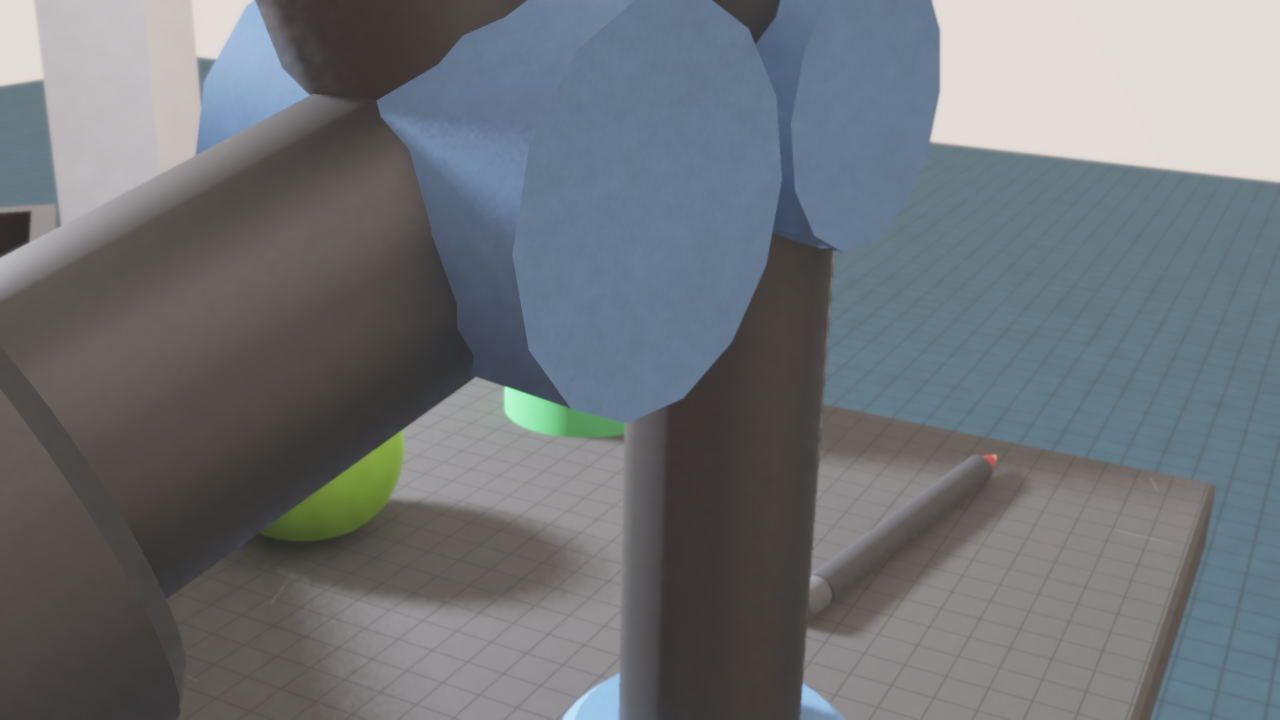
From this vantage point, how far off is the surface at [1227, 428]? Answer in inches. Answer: 98.8 in
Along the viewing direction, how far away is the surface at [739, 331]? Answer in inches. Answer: 10.3 in
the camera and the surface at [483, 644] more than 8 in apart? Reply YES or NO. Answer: YES
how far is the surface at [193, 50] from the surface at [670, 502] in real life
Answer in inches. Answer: 111.4 in
